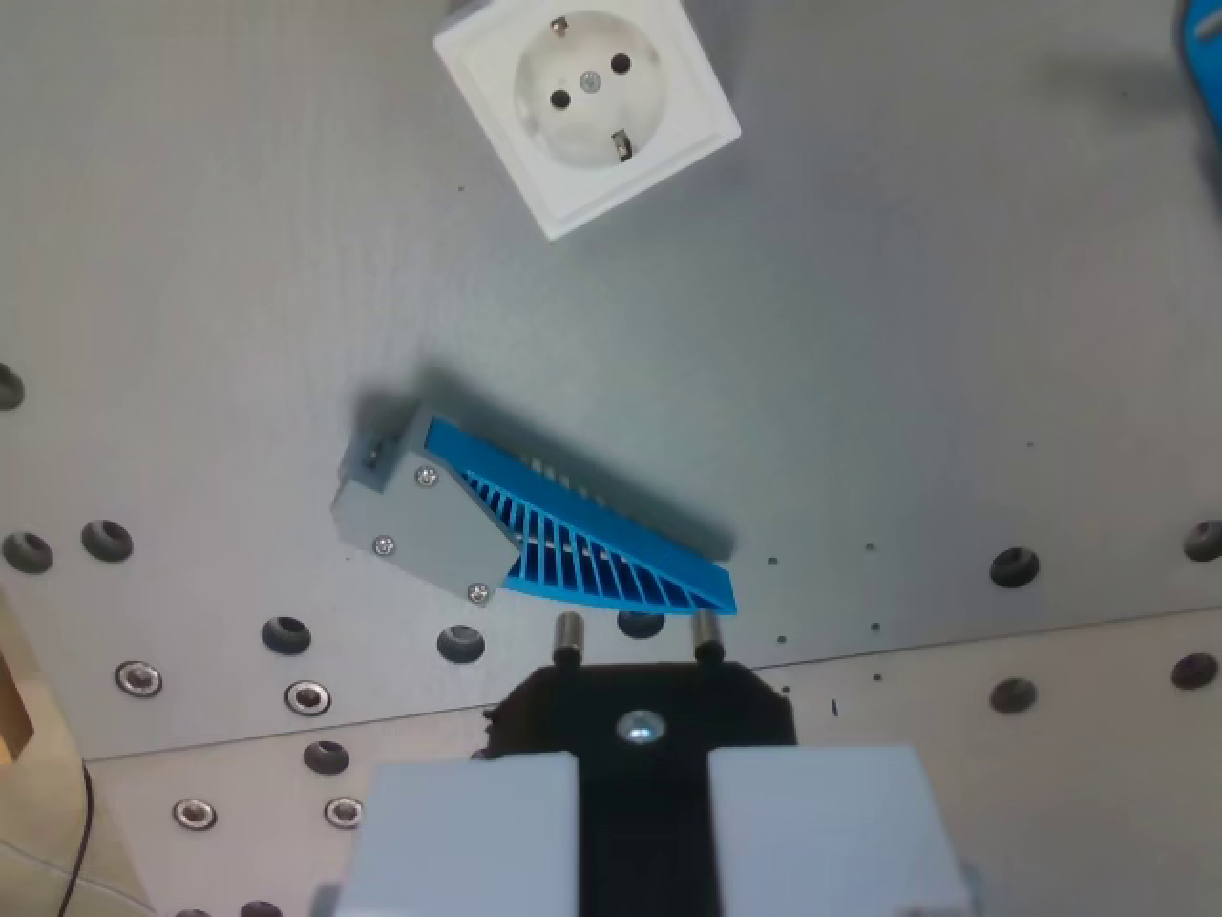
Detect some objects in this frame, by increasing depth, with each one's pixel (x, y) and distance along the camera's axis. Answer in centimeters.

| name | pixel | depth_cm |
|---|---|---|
| white power socket | [589, 106] | 32.2 |
| blue plastic part | [575, 549] | 40.1 |

